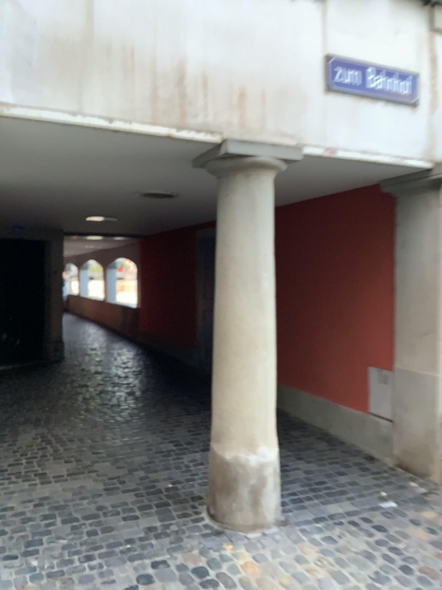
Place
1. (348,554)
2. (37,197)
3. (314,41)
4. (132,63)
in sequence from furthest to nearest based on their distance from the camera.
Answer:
(37,197)
(314,41)
(348,554)
(132,63)

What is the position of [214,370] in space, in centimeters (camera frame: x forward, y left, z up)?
(306, 4, -44)

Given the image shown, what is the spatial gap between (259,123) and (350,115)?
2.17ft

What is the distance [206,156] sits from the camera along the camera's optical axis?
294cm

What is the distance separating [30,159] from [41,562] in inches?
88.5

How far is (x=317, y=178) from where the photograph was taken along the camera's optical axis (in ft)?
12.9

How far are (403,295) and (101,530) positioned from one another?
2664 mm

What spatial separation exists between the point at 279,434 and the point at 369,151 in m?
2.69

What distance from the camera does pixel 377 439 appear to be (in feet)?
13.8

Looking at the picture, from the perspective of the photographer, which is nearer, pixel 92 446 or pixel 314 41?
pixel 314 41

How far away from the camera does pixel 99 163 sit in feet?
10.8

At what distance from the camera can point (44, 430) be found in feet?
15.1

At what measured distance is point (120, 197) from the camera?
4650 millimetres

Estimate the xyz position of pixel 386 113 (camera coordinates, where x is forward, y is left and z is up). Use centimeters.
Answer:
(330, -107, 117)

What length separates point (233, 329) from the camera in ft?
9.83

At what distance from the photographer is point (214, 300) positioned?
3085 mm

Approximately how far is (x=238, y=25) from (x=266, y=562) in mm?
2881

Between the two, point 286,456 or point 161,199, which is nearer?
point 286,456

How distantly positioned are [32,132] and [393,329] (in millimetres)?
2987

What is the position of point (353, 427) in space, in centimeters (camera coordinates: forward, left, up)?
(450, -114, -114)

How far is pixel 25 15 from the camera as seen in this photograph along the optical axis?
93.2 inches

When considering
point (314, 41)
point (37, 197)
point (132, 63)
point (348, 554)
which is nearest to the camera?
point (132, 63)

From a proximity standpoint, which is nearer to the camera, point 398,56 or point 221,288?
point 221,288
